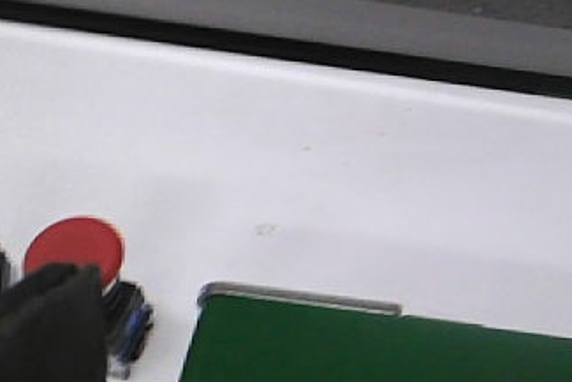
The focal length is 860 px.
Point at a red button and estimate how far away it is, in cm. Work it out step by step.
Location: (80, 242)
Edge pixels: (31, 241), (122, 255)
Size in pixels = √((122 - 31)² + (255 - 241)²) = 92 px
Real size ≈ 3.8 cm
Distance = focal length × real size / size in pixels = 860 × 3.8 / 92 = 35.5 cm
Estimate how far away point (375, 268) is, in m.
0.426
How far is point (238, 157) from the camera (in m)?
0.469
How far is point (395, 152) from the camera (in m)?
0.475
